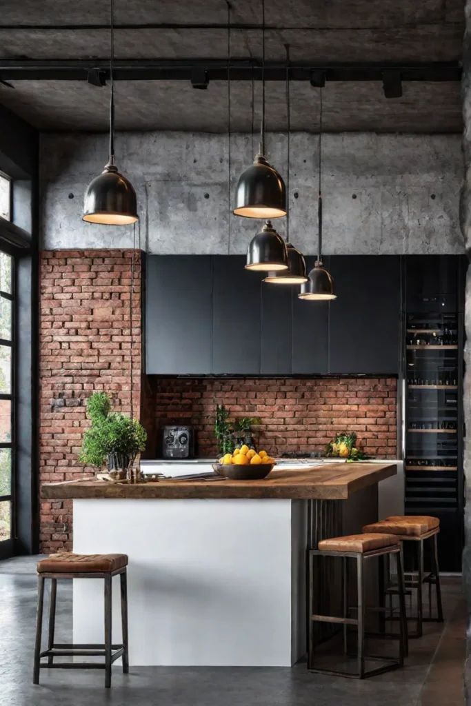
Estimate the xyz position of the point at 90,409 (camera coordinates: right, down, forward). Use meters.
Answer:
(-1.31, 0.51, 8.45)

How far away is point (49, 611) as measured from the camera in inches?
227

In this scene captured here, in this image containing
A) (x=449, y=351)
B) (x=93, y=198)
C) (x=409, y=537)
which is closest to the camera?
(x=93, y=198)

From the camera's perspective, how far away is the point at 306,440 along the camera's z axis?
31.2 ft

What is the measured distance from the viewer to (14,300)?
9266mm

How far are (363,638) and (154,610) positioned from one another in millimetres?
1133

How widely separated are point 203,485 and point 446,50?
13.4ft

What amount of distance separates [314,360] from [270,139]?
231cm

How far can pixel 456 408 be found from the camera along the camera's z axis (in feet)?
28.7

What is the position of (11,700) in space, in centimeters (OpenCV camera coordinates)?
(-107, 166, 447)

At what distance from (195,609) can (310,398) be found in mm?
4654

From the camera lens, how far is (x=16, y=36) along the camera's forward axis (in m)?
6.94

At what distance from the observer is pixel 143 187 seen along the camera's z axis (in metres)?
9.43

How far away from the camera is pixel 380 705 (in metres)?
4.37

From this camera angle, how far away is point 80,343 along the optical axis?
30.5 ft

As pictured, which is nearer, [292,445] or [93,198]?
[93,198]

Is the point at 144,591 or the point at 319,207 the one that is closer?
the point at 144,591

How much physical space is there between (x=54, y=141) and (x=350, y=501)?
5003 mm

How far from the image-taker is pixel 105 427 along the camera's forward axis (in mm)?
5668

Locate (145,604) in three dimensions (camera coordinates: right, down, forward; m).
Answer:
(-0.49, 1.37, 5.09)

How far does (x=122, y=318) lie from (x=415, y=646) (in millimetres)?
4723

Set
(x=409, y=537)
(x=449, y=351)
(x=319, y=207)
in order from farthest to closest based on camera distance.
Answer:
1. (x=449, y=351)
2. (x=319, y=207)
3. (x=409, y=537)

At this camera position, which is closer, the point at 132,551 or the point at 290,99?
the point at 132,551
